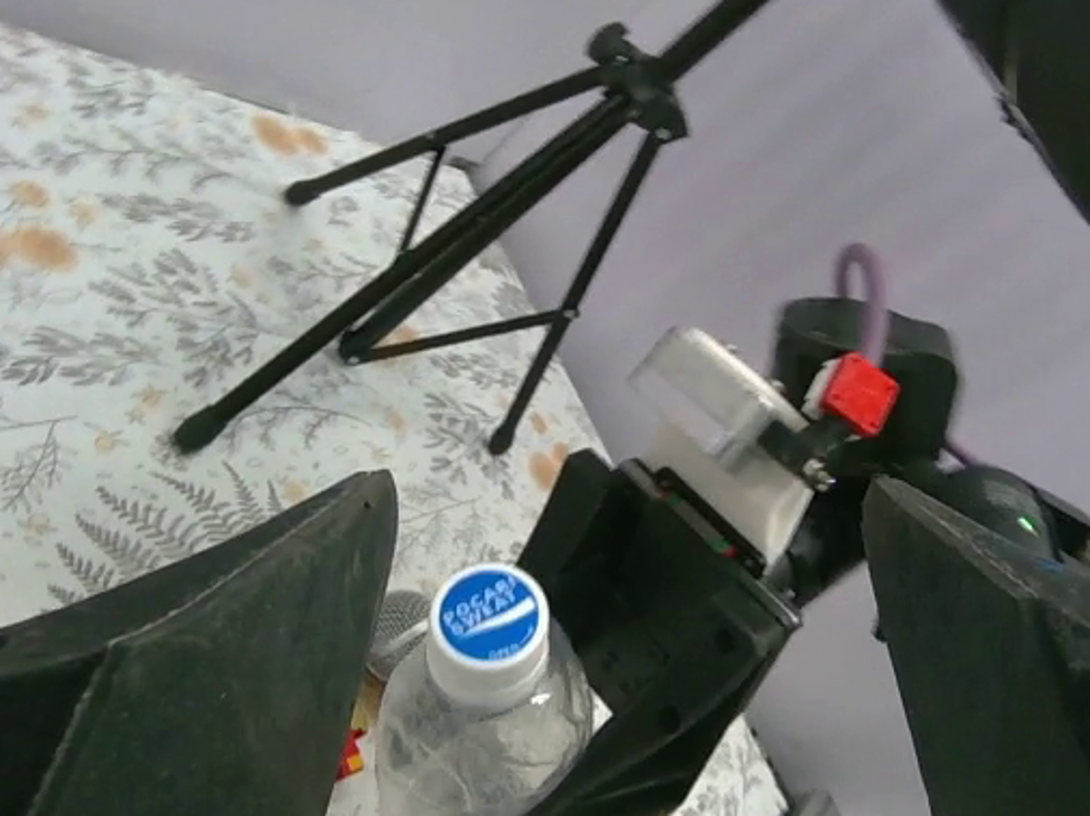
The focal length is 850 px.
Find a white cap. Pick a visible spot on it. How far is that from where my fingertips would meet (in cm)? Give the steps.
Where the fingertips would meet: at (630, 495), depth ≈ 14.9 cm
White cap: at (490, 612), depth ≈ 20.0 cm
Forward = object depth - fingertip depth = 20.0 - 14.9 = 5.1 cm
Right of the fingertips ≈ -3.4 cm
Down from the fingertips ≈ 3.4 cm
Straight-line distance = √(forward² + right² + down²) = √(5.1² + (-3.4)² + 3.4²) = 7.0 cm
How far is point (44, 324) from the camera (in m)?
0.43
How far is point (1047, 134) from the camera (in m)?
0.35
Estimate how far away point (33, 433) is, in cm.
39.9
